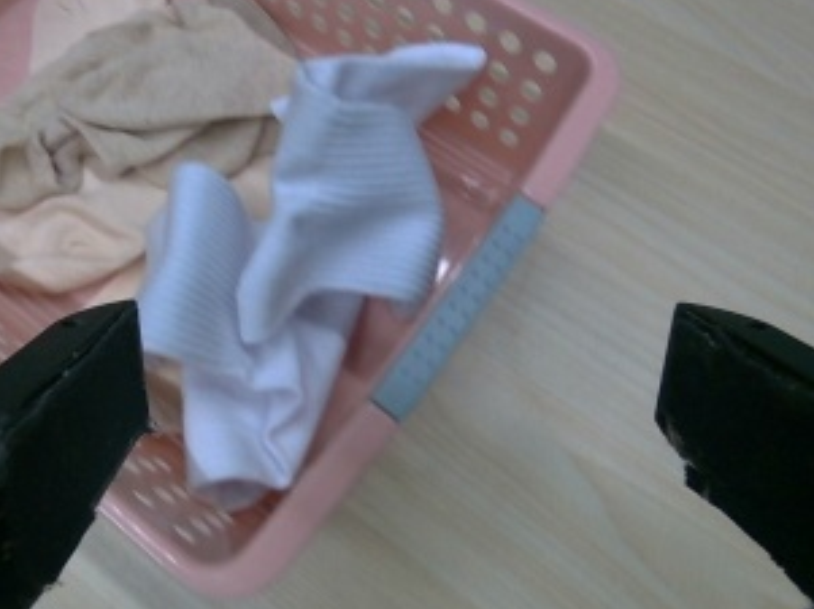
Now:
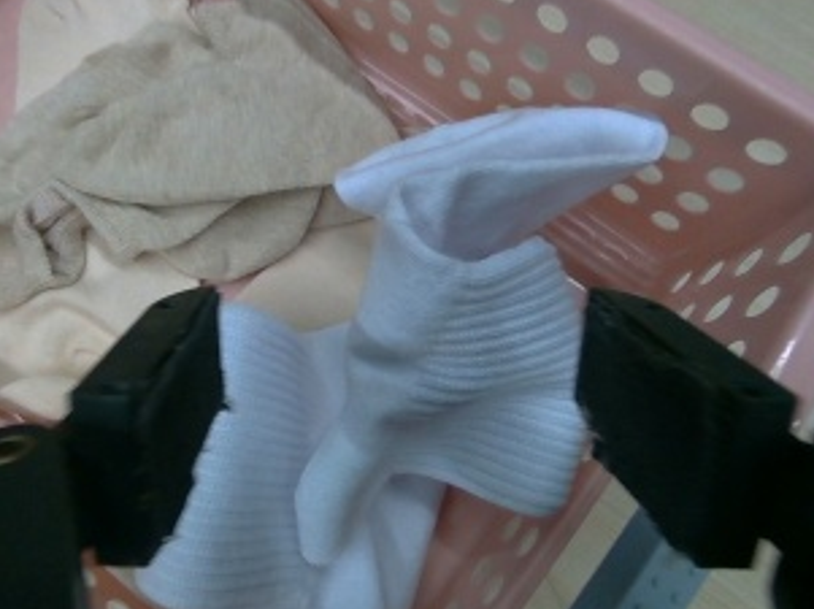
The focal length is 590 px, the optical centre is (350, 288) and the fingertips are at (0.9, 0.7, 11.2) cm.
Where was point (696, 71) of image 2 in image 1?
[496, 11]
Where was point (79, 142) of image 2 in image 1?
[83, 86]
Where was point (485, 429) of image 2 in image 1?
[369, 238]
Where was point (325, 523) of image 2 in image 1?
[258, 303]
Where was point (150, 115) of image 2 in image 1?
[136, 66]
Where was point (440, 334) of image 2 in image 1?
[328, 149]
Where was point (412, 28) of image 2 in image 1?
[327, 9]
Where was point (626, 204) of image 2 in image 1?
[482, 130]
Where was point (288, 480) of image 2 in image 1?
[230, 288]
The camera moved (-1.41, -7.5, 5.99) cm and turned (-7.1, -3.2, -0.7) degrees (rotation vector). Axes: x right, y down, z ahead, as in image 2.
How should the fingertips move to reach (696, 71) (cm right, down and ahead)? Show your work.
In image 1: (496, 11)
Lens distortion: small
With the camera's turn undone = (496, 11) rotated by (7.1, 3.2, 0.7) degrees = (547, -88)
Parallax in y = -88 - 71 = -159 px
Pixels from centre = -88 - 288 = -376 px
Depth = (focal length · move down - pixels from centre · move ahead) / parallax = (590 · (-7.5) - (-376) · 5.99) / (-159) = (-4425 - (-2252.24)) / (-159) = -2172.76 / (-159) = 13.7 cm
Right of the camera ≈ 8.2 cm
Down from the camera ≈ -5.1 cm
From the fingertips = (right, down, depth) - fingertips = (8.2, -5.1, 13.7) - (0.9, 0.7, 11.2) = (7.3, -5.8, 2.5) cm
Would the fingertips close on that exact spot? no
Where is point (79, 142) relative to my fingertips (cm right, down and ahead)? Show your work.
In image 1: (83, 86)
Lens distortion: small
With the camera's turn undone = (83, 86) rotated by (7.1, 3.2, 0.7) degrees = (112, 3)
Parallax in y = 3 - 142 = -139 px
Pixels from centre = 3 - 288 = -285 px
Depth = (focal length · move down - pixels from centre · move ahead) / parallax = (590 · (-7.5) - (-285) · 5.99) / (-139) = (-4425 - (-1707.15)) / (-139) = -2717.85 / (-139) = 19.6 cm
Right of the camera = (x - centre x) · depth / focal length = (79 - 350) · 19.6 / 590 = -9.0 cm
Down from the camera = (y - centre y) · depth / focal length = (142 - 288) · 19.6 / 590 = -4.9 cm
From the fingertips = (right, down, depth) - fingertips = (-9.0, -4.9, 19.6) - (0.9, 0.7, 11.2) = (-9.9, -5.6, 8.4) cm
Would the fingertips close on that exact spot? no
